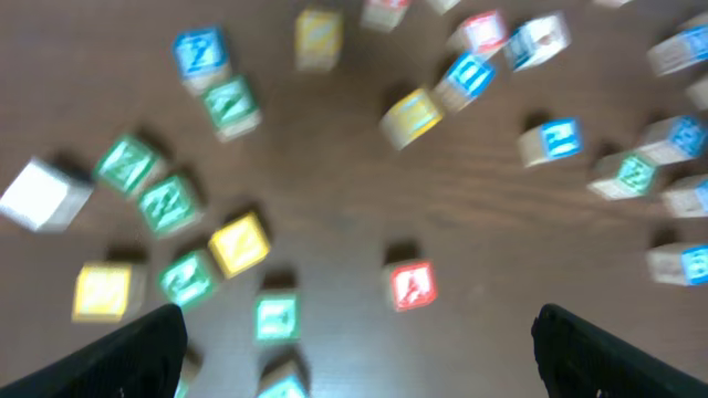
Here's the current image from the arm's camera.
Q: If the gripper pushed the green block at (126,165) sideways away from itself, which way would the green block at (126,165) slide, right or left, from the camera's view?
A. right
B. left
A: B
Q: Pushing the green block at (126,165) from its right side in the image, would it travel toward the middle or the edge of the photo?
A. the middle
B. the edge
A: B
